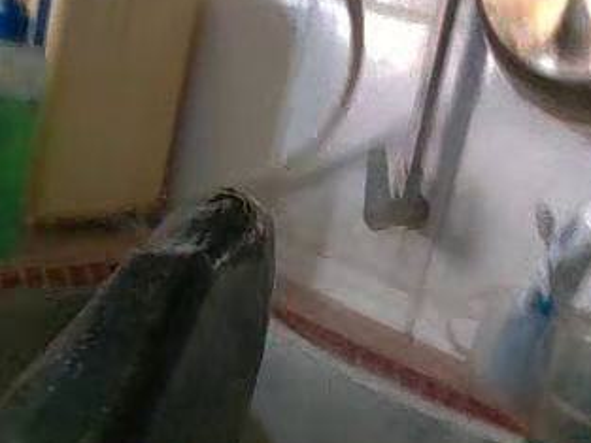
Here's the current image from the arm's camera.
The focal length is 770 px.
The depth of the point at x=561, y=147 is 58 cm.
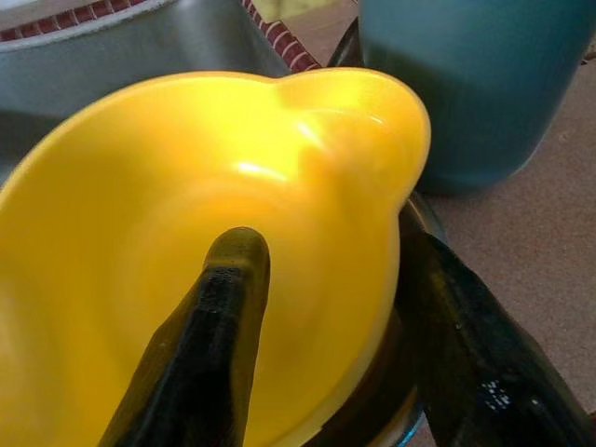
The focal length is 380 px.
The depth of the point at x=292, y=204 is 14 cm.
